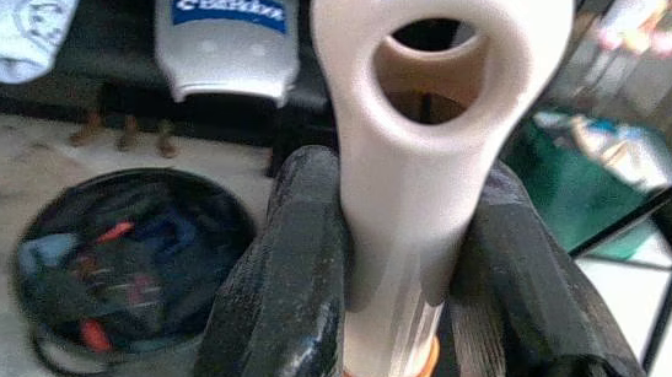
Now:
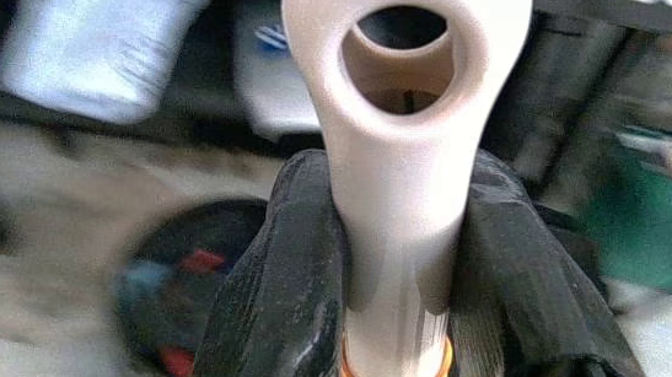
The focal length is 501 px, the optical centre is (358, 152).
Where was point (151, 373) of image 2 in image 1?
[60, 345]
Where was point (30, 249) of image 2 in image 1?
out of view
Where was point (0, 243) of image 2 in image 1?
out of view
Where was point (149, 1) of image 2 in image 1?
out of view
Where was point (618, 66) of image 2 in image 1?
hidden
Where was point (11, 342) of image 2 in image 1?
out of view
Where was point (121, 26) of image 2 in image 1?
out of view
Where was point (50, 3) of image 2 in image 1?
out of view
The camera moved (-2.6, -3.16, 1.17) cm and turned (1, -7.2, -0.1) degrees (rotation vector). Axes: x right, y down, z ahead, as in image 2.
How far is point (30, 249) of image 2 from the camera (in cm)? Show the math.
Same point in image 1: out of view, so can't triangulate
Depth ≈ 95.6 cm
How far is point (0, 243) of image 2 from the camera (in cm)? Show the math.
Same point in image 1: out of view, so can't triangulate
Depth ≈ 92.0 cm
